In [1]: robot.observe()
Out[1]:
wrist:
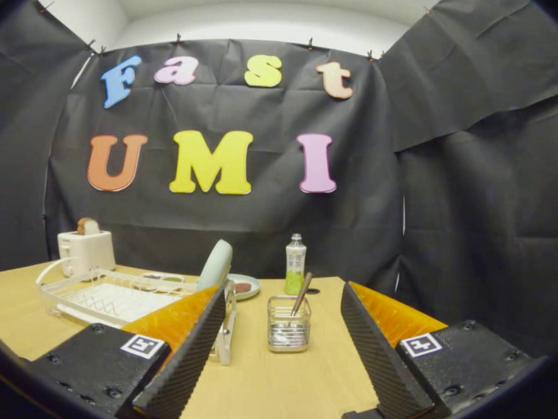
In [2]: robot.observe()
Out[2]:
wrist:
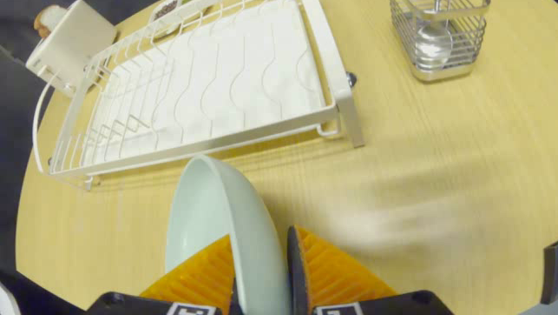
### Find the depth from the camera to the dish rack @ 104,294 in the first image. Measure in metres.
0.455

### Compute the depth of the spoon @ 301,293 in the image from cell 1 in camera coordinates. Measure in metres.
0.397

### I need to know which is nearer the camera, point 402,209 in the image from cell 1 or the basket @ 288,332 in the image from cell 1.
basket @ 288,332 in the image from cell 1

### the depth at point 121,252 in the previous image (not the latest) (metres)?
0.862

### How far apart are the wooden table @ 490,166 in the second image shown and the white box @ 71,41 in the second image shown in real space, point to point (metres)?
0.715

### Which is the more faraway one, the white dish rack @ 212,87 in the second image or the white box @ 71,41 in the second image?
white box

